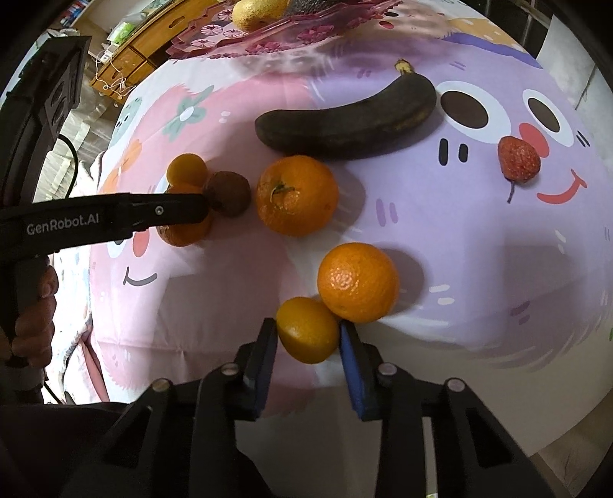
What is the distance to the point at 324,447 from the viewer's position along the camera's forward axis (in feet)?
0.403

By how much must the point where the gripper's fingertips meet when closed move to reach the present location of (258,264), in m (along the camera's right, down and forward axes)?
(-0.033, -0.036, 0.020)

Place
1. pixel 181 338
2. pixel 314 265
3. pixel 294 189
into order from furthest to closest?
1. pixel 181 338
2. pixel 314 265
3. pixel 294 189

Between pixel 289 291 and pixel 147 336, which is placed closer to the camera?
pixel 289 291

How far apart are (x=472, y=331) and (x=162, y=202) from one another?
7.38 inches

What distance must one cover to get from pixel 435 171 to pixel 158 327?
246 millimetres

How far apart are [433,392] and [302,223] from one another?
0.095m

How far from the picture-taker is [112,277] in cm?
20.8

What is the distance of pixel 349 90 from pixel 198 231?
0.513 feet

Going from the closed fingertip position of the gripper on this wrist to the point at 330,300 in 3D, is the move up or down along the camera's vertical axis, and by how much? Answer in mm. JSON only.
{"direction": "up", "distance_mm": 20}

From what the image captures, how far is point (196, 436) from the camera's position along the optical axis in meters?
0.045

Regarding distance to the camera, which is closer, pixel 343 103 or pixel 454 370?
pixel 454 370

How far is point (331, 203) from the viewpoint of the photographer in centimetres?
11.7

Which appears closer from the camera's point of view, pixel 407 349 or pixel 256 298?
pixel 407 349

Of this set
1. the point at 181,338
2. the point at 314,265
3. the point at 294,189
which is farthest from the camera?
the point at 181,338

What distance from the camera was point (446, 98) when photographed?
121mm

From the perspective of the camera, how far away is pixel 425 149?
0.124 m

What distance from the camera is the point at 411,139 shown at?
127 mm

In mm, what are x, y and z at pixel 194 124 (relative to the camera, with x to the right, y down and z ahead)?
(-117, -144, 190)

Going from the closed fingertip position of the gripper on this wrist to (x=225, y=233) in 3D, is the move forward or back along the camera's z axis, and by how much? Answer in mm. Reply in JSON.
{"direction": "forward", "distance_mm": 30}

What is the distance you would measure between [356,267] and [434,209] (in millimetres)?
67

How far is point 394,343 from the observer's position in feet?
0.393

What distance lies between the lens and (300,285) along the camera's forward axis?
0.456 feet

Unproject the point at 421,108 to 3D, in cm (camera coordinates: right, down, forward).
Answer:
(6.8, -9.3, 10.5)

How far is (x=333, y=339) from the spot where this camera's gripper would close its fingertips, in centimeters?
2.3

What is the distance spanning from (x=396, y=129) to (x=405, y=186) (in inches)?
1.38

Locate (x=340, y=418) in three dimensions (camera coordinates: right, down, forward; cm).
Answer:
(2.1, 9.7, 12.3)
